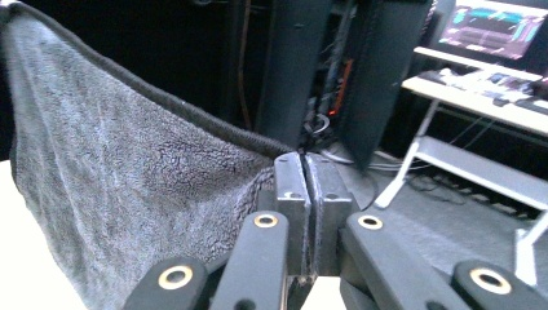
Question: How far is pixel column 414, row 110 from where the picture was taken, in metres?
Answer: Approximately 2.060 m.

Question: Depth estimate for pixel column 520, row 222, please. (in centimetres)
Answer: Approximately 183.5 cm.

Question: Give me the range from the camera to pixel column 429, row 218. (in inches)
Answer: Approximately 67.8 in.

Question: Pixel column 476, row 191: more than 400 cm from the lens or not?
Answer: No.

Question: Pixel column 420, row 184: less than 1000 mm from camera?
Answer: No.

